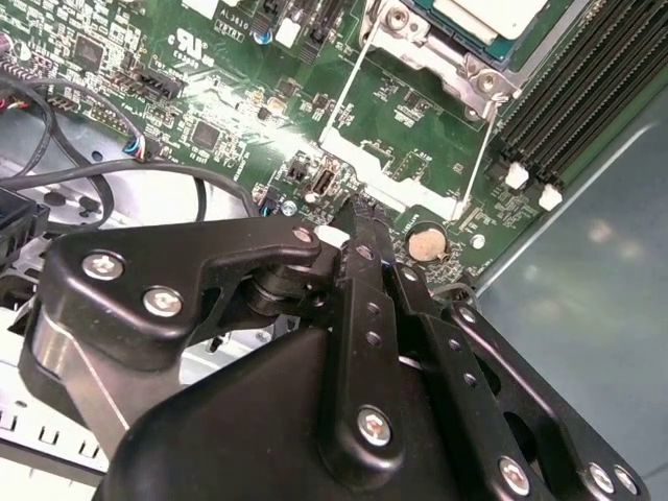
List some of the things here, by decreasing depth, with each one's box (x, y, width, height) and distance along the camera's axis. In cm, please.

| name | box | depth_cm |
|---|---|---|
| black plastic connector | [260, 187, 21, 30] | 21.3 |
| black cable | [193, 177, 15, 45] | 21.3 |
| black plastic connector | [287, 158, 21, 25] | 20.2 |
| black cable | [47, 120, 68, 115] | 19.9 |
| black cable | [0, 76, 55, 101] | 18.5 |
| green motherboard | [0, 0, 666, 285] | 18.4 |
| black plastic connector | [133, 67, 52, 33] | 17.8 |
| black cable | [23, 78, 121, 61] | 17.8 |
| black memory slot | [518, 4, 146, 161] | 17.6 |
| black memory slot | [531, 6, 137, 161] | 17.0 |
| black memory slot | [502, 0, 128, 145] | 16.8 |
| black memory slot | [300, 0, 48, 65] | 16.5 |

